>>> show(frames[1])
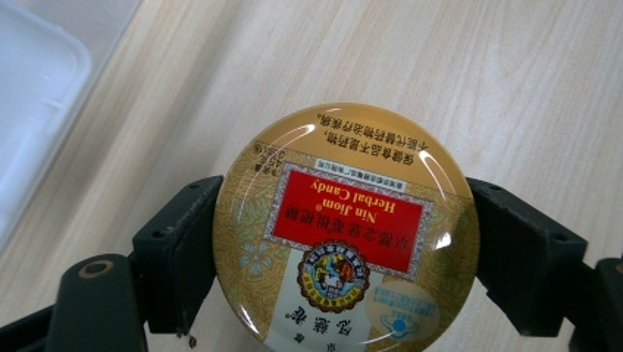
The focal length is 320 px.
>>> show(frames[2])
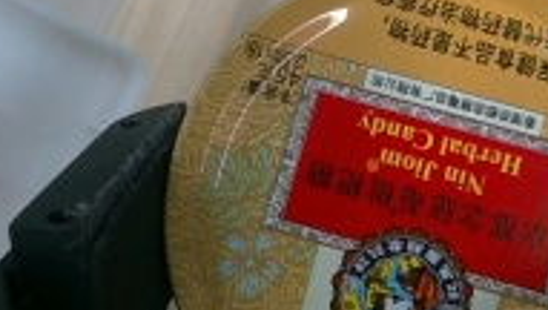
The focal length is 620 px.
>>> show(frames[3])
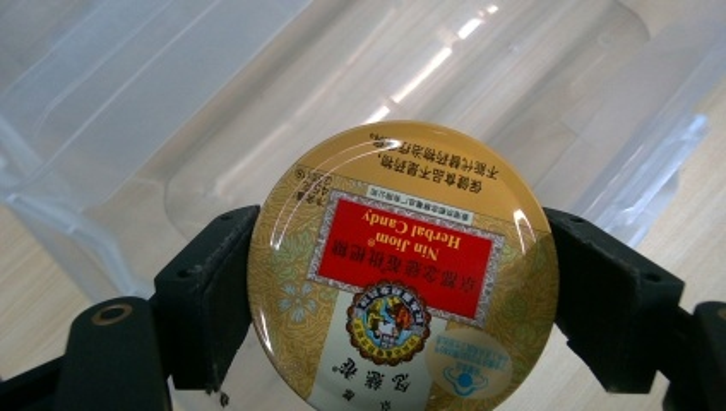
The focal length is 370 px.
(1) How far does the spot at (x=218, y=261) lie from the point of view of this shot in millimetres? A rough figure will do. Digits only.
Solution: 72
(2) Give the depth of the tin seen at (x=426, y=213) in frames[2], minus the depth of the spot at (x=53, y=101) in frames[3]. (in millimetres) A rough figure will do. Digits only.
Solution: -174
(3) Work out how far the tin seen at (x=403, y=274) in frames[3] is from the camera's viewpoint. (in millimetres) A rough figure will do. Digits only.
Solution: 78
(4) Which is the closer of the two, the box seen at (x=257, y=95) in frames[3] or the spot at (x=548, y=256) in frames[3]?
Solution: spot at (x=548, y=256) in frames[3]
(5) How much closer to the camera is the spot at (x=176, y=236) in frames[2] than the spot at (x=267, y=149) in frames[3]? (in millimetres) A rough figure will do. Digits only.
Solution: 154
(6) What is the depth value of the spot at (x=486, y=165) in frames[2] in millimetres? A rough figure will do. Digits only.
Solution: 75
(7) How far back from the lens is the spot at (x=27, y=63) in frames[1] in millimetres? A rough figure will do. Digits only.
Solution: 135
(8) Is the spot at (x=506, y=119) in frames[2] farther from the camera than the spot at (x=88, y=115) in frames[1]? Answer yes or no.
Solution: No
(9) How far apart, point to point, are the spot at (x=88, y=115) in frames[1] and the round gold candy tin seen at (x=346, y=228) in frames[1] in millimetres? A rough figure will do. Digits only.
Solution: 122
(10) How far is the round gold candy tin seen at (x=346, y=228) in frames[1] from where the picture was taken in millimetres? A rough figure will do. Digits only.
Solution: 77
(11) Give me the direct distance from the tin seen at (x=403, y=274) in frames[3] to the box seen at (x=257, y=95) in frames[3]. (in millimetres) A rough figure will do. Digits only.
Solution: 203
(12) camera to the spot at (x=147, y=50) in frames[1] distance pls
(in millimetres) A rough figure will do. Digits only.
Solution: 138
